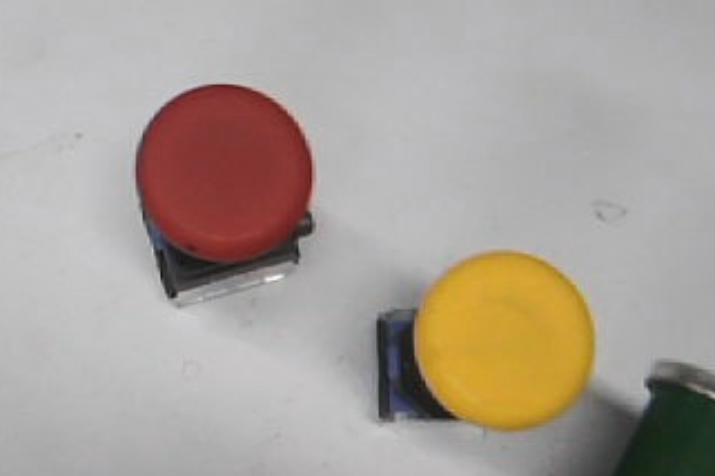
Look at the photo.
The real width of the yellow button at column 502, row 325 is roughly 0.038 meters.
Relative to the camera, the red button at column 223, row 154 sits at a depth of 0.236 meters.
The true width of the red button at column 223, row 154 is 0.038 meters.
distance from the red button at column 223, row 154 to the yellow button at column 502, row 325 is roughly 0.071 meters
